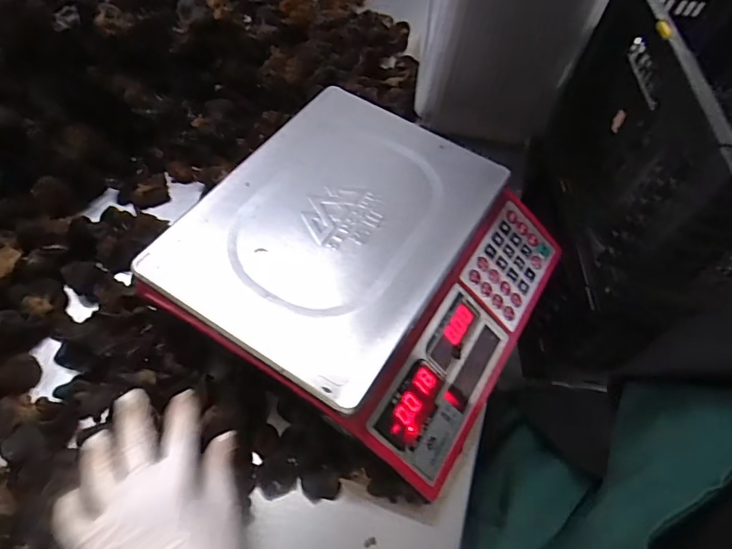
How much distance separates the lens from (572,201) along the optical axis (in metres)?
0.676

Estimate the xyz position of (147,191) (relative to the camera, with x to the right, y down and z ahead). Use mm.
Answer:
(-253, -96, 555)

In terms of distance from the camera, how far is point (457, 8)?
0.550 meters

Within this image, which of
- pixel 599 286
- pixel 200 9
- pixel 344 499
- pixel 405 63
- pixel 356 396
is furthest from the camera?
pixel 405 63

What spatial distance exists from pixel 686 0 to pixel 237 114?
1.982 feet

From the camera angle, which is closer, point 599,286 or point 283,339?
point 283,339

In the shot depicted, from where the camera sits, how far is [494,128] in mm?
662

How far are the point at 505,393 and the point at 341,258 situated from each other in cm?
27.1

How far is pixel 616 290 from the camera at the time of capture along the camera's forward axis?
53.3 centimetres

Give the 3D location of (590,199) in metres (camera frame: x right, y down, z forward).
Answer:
(0.302, -0.101, 0.651)

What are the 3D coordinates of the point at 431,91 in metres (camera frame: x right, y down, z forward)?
(0.086, -0.240, 0.629)

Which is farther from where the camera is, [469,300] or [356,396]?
[469,300]

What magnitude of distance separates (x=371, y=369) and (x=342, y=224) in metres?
0.137

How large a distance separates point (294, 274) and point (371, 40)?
1.657 feet

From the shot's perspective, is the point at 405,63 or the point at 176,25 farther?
the point at 405,63

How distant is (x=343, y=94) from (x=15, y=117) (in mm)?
335

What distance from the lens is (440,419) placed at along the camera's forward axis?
1.333 ft

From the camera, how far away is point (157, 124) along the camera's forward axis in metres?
0.584

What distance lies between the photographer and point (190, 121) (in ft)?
1.966

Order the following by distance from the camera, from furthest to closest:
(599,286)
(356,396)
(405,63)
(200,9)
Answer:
(405,63) → (200,9) → (599,286) → (356,396)

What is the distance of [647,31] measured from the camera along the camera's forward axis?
54.0 centimetres

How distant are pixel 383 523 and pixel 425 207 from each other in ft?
0.917

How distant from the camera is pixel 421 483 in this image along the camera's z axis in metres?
0.384
